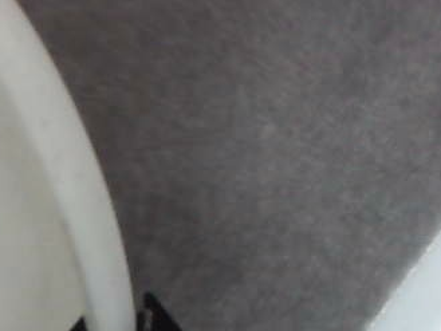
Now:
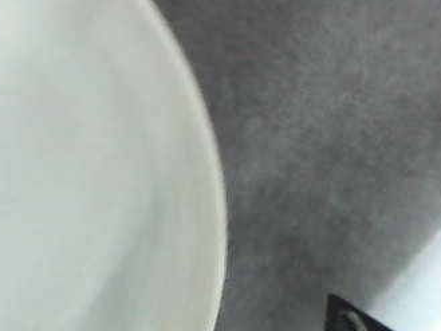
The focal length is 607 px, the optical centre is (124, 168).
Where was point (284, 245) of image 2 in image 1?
[302, 242]
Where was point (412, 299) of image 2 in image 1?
[423, 287]
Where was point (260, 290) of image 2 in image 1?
[281, 285]
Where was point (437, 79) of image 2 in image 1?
[436, 83]
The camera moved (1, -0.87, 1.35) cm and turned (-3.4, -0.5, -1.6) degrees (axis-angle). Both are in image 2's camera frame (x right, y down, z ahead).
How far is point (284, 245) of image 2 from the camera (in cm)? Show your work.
In image 1: (302, 242)
Lens distortion: small
With the camera's turn undone = (302, 242) rotated by (3.4, 0.5, 1.6) degrees = (305, 211)
Parallax in y = 211 - 245 = -34 px
Pixels from centre = 211 - 168 = 43 px
Depth = (focal length · move down - pixels from centre · move ahead) / parallax = (607 · (-0.87) - 43 · 1.35) / (-34) = (-528.09 - 58.05) / (-34) = -586.14 / (-34) = 17.2 cm
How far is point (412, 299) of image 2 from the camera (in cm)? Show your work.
In image 1: (423, 287)
Lens distortion: small
With the camera's turn undone = (423, 287) rotated by (3.4, 0.5, 1.6) degrees = (424, 259)
Parallax in y = 259 - 299 = -40 px
Pixels from centre = 259 - 168 = 91 px
Depth = (focal length · move down - pixels from centre · move ahead) / parallax = (607 · (-0.87) - 91 · 1.35) / (-40) = (-528.09 - 122.85) / (-40) = -650.94 / (-40) = 16.3 cm
